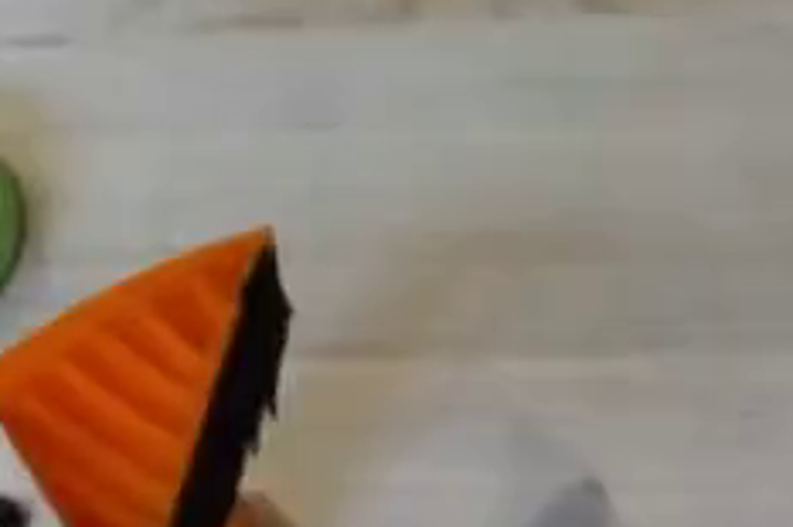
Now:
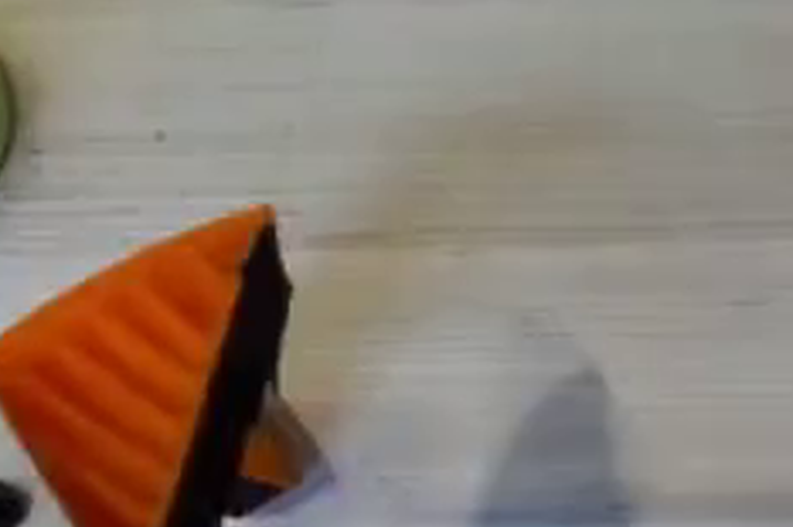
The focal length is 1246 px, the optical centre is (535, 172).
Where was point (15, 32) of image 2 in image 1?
[30, 150]
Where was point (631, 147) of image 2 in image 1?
[633, 264]
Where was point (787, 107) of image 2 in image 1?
[788, 225]
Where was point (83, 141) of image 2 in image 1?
[90, 253]
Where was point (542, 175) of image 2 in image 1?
[545, 290]
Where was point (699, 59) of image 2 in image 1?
[700, 180]
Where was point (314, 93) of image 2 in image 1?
[321, 210]
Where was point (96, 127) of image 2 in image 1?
[104, 241]
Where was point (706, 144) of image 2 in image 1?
[707, 261]
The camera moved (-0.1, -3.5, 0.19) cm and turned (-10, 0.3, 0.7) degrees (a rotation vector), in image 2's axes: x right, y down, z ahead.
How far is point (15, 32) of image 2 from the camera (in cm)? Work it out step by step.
In image 1: (30, 150)
Lens distortion: small
Corrected for the turn = (30, 150) rotated by (10, -0.3, -0.7) degrees = (12, -64)
Parallax in y = -64 - 32 = -96 px
Pixels from centre = -64 - 172 = -236 px
Depth = (focal length * move down - pixels from centre * move ahead) / parallax = (1246 * (-3.5) - (-236) * 0.19) / (-96) = (-4361 - (-44.84)) / (-96) = -4316.16 / (-96) = 45.0 cm
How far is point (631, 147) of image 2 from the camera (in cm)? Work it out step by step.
In image 1: (633, 264)
Lens distortion: small
Corrected for the turn = (633, 264) rotated by (10, -0.3, -0.7) degrees = (626, 45)
Parallax in y = 45 - 147 = -102 px
Pixels from centre = 45 - 172 = -127 px
Depth = (focal length * move down - pixels from centre * move ahead) / parallax = (1246 * (-3.5) - (-127) * 0.19) / (-102) = (-4361 - (-24.13)) / (-102) = -4336.87 / (-102) = 42.5 cm
